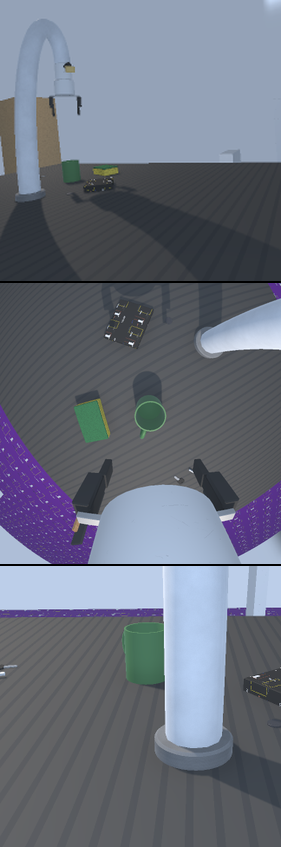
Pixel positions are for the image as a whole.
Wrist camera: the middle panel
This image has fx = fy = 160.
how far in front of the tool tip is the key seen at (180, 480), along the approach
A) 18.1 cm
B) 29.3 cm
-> B
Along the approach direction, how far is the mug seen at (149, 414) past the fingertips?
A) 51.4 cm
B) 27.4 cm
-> B
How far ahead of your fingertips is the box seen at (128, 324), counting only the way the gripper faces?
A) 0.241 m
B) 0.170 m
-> A
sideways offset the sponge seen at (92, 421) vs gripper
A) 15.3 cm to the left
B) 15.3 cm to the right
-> A
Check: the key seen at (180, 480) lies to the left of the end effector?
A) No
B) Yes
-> A
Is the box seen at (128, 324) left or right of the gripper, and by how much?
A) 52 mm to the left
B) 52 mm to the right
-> A
